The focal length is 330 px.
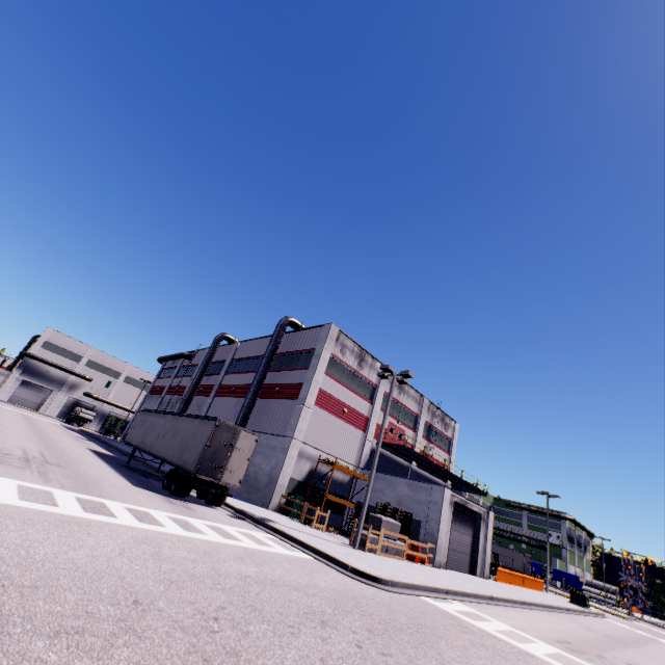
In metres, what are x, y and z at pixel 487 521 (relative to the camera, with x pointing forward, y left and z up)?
(27.52, -12.85, -15.61)

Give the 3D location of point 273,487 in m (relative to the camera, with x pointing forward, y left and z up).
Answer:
(23.08, 4.07, -10.78)

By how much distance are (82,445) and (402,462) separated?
28651 mm

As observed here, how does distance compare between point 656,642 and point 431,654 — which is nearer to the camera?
point 431,654

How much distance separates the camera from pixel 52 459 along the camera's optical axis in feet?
48.7

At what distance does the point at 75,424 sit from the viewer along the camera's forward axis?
65625 mm

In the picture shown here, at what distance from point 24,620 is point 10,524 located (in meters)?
3.58

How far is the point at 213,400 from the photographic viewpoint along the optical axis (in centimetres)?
3697

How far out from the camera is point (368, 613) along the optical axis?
798 cm

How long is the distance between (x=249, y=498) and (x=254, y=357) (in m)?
14.9

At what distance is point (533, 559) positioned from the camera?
2746 inches

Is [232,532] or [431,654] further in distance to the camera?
[232,532]

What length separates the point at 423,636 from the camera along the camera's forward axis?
25.2 ft

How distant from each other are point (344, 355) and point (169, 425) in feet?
48.3

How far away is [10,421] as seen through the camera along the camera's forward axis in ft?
88.1

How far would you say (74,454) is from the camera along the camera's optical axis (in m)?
19.3

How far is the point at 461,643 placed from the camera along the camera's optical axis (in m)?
8.11

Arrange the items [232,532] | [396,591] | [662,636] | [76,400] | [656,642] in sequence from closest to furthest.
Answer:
1. [396,591]
2. [232,532]
3. [656,642]
4. [662,636]
5. [76,400]

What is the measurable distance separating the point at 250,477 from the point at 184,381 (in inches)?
996

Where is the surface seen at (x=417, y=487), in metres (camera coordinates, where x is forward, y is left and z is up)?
(24.84, -6.33, -11.61)

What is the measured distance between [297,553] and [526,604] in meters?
16.9

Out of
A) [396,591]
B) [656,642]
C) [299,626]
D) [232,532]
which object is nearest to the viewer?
[299,626]

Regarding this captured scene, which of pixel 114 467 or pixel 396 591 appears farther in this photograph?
pixel 114 467
